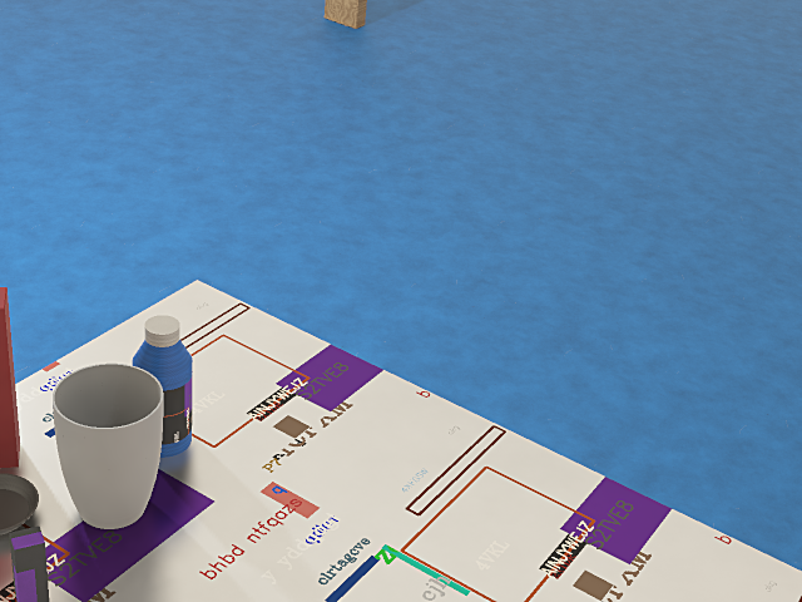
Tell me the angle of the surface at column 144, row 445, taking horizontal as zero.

About 88 deg

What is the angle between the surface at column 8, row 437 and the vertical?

About 0 deg

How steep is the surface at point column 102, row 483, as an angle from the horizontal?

About 84 deg

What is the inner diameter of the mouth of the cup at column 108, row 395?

About 8.3 cm

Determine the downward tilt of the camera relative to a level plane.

About 32 deg

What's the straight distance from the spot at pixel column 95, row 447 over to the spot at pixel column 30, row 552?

About 9.3 cm

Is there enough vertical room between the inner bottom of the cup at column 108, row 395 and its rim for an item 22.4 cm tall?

No

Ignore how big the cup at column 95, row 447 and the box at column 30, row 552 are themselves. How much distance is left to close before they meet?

About 6.0 cm

